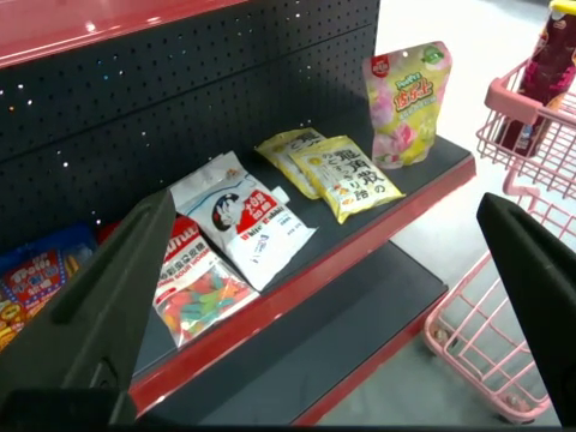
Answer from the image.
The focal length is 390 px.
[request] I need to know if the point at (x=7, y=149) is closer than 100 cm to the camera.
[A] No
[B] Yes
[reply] B
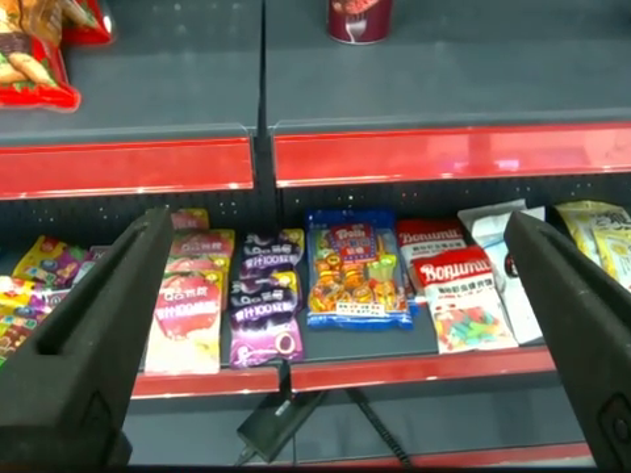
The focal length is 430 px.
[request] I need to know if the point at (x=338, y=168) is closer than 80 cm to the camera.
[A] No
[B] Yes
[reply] B
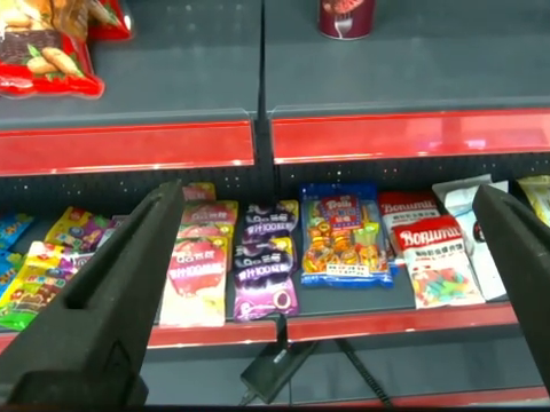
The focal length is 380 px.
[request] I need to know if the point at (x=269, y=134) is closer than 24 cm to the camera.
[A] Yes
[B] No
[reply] B
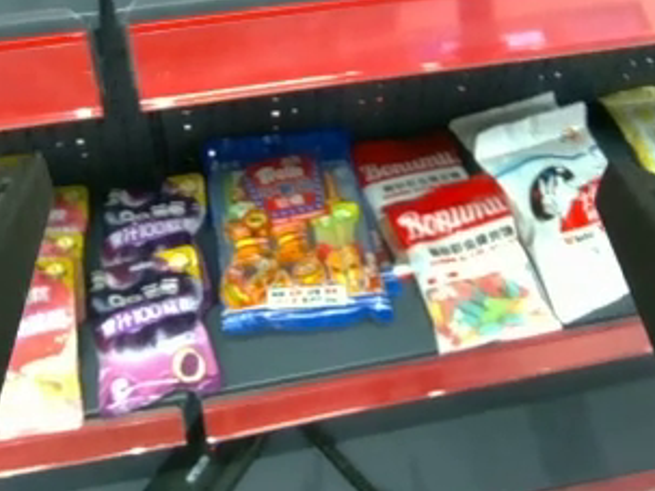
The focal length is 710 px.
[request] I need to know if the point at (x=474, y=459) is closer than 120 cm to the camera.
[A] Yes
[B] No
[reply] A
